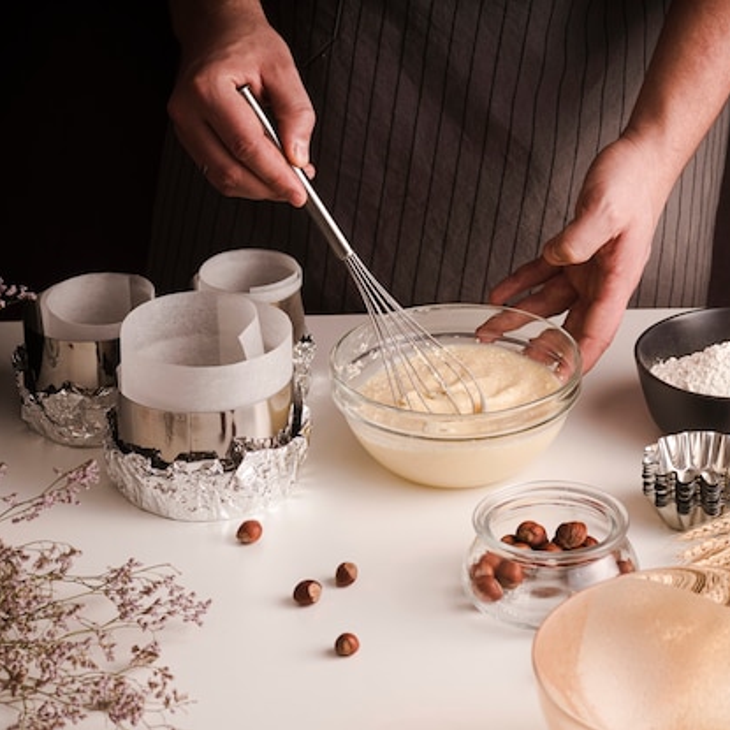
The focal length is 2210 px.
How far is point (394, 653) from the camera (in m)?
1.31
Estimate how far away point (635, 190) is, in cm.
158.1
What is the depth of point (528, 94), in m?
1.84
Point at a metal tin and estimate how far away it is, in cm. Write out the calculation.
Pixel: (204, 428)
Edge pixels: (118, 435), (291, 421)
Size in pixels = √((291 - 118)² + (435 - 421)²) = 174 px
Real size ≈ 11.1 cm
Distance = focal length × real size / size in pixels = 2210 × 11.1 / 174 = 141.0 cm
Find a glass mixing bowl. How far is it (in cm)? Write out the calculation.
Pixel: (451, 430)
Edge pixels: (343, 414), (581, 380)
Size in pixels = √((581 - 343)² + (414 - 380)²) = 240 px
Real size ≈ 15.7 cm
Distance = focal length × real size / size in pixels = 2210 × 15.7 / 240 = 144.6 cm
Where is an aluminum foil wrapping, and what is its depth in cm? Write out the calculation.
Pixel: (211, 477)
Edge pixels: (116, 486), (298, 468)
Size in pixels = √((298 - 116)² + (486 - 468)²) = 183 px
Real size ≈ 11.7 cm
Distance = focal length × real size / size in pixels = 2210 × 11.7 / 183 = 141.3 cm
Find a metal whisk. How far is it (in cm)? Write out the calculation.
Pixel: (393, 324)
Edge pixels: (238, 88), (459, 412)
Size in pixels = √((459 - 238)² + (412 - 88)²) = 392 px
Real size ≈ 27.0 cm
Distance = focal length × real size / size in pixels = 2210 × 27.0 / 392 = 152.2 cm
